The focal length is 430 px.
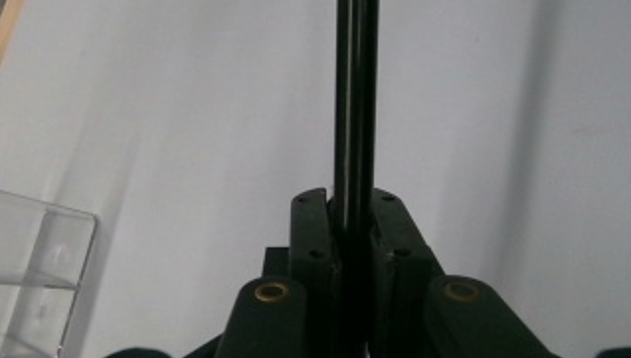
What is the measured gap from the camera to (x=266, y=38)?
8.91 inches

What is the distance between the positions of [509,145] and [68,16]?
0.338 m

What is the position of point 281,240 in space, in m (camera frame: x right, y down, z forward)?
(-0.015, 0.027, 0.186)

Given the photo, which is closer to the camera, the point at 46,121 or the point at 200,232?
the point at 200,232

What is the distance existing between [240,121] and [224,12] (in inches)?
2.91

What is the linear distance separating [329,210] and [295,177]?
10.1 cm

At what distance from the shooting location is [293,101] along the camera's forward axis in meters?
0.205

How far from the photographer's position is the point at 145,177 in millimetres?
239

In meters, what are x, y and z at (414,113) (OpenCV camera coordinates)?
(0.039, -0.026, 0.176)

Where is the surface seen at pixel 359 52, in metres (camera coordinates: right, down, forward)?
(0.008, -0.023, 0.081)

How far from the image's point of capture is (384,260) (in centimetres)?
7.5

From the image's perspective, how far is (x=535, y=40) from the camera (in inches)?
6.39

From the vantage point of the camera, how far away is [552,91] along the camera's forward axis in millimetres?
154

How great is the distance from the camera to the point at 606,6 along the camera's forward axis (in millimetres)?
155

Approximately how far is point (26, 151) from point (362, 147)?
1.028 ft

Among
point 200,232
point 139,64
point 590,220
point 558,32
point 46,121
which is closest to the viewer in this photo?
point 590,220

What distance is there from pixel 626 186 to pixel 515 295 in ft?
0.156

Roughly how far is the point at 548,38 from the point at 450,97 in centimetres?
3.9

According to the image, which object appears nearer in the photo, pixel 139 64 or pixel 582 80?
pixel 582 80

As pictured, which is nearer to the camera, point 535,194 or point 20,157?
point 535,194

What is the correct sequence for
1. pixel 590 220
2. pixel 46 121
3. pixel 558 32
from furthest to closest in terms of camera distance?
pixel 46 121 → pixel 558 32 → pixel 590 220

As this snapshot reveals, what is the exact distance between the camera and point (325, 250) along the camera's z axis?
7.7 centimetres

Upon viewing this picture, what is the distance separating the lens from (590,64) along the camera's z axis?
0.151 metres
